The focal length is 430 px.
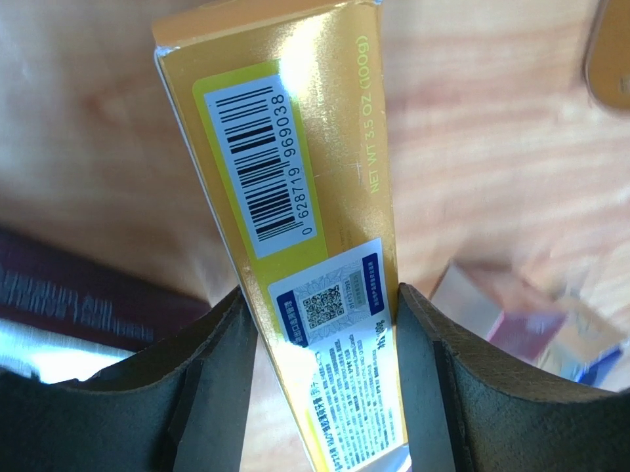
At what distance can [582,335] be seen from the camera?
256 millimetres

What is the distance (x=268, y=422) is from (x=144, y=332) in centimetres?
12.1

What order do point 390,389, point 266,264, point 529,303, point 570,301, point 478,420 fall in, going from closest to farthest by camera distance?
point 478,420 → point 266,264 → point 390,389 → point 529,303 → point 570,301

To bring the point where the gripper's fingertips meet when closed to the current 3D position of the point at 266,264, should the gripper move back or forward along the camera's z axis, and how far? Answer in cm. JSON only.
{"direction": "back", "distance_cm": 4.1}

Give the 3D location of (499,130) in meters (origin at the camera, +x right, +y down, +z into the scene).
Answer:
(0.082, -0.047, 0.186)

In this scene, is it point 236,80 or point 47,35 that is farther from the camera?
point 47,35

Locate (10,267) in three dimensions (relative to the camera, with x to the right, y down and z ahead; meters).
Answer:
(-0.083, 0.009, 0.118)

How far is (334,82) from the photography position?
9.1 cm

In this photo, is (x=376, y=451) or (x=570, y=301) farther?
(x=570, y=301)

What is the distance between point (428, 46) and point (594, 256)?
216 mm

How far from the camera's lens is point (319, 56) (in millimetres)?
87

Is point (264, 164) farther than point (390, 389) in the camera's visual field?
No

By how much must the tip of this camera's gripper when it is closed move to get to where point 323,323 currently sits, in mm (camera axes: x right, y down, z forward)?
(-2, 6, -22)

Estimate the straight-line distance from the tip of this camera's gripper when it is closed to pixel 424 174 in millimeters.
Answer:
72

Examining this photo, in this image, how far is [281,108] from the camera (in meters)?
0.089

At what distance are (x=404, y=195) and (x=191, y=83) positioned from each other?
12.0cm

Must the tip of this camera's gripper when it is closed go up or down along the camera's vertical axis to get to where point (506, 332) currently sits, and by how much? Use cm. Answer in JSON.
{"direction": "down", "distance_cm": 2.6}

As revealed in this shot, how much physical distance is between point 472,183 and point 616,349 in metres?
0.153

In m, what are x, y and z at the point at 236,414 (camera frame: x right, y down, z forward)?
(-0.019, 0.044, 0.104)

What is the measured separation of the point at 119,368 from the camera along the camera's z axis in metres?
0.076

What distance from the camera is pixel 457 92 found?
0.547 feet

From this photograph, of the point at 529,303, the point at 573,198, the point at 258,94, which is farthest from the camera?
the point at 573,198

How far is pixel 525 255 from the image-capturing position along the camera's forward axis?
0.813ft

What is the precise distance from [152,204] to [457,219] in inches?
5.47

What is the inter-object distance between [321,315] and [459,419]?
2.27 inches

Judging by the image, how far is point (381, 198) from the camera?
0.113m

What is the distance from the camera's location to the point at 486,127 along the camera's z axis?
182 mm
